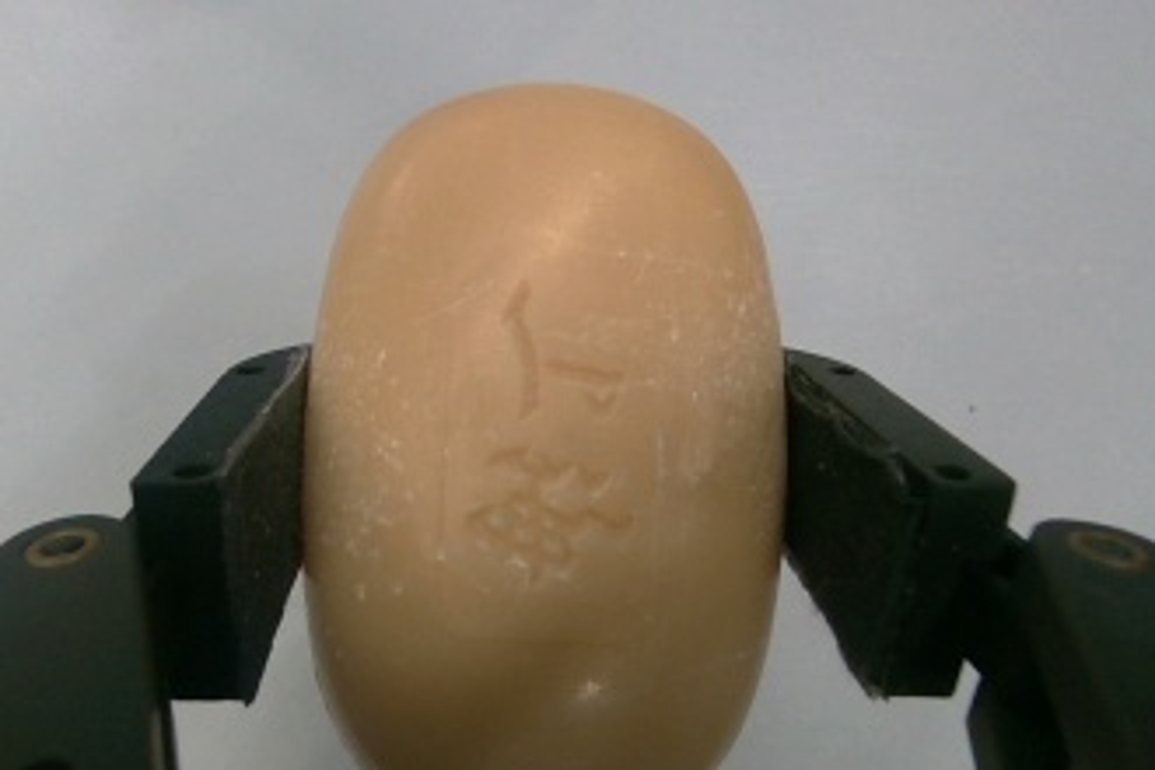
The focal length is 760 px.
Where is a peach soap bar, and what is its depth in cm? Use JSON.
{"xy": [544, 421], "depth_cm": 7.6}
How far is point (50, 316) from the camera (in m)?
0.172
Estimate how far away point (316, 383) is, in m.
0.088
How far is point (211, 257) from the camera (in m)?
0.175
